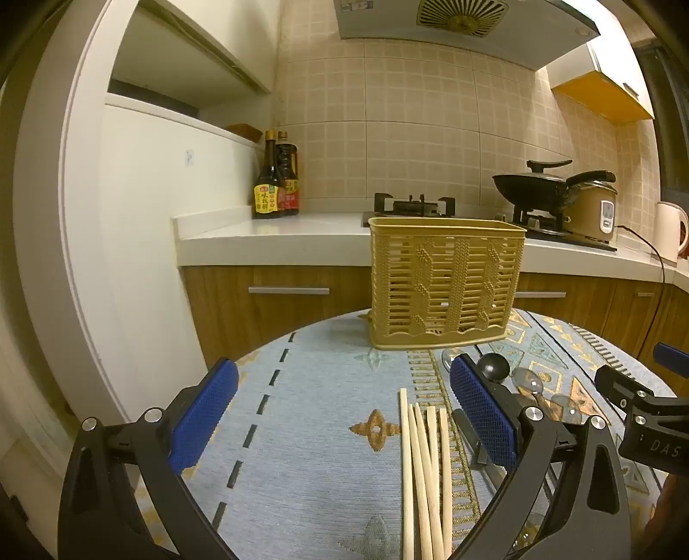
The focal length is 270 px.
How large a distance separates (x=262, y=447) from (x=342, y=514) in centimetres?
8.4

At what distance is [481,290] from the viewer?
0.893 feet

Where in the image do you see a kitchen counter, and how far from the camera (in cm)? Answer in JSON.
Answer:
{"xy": [275, 236], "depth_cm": 40.2}

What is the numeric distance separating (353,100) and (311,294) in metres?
0.80

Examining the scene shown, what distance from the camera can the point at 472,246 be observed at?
0.25 meters

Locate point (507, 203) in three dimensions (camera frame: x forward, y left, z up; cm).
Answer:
(88.4, -65.4, 33.2)

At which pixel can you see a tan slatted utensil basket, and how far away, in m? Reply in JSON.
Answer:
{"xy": [446, 282], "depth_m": 0.270}

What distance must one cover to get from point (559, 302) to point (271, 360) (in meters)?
0.54

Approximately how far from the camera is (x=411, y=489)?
5.31 inches

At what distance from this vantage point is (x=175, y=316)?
1.383ft

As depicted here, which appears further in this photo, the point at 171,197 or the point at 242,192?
the point at 242,192

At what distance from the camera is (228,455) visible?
0.16 metres

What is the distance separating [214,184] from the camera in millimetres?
538

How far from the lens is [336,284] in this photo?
16.90 inches

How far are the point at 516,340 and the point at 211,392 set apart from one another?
0.35 metres

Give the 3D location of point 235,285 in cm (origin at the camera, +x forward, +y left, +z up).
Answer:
(44.7, 19.5, 0.0)

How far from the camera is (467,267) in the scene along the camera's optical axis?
0.859 ft

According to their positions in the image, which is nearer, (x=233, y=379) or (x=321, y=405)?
(x=233, y=379)

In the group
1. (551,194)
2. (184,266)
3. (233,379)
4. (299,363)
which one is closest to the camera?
(233,379)
